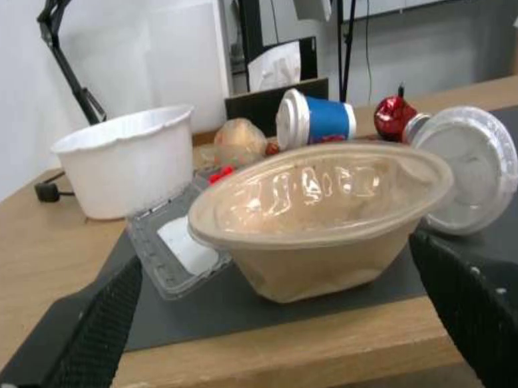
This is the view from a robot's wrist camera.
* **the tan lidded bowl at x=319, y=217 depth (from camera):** 32.6 cm
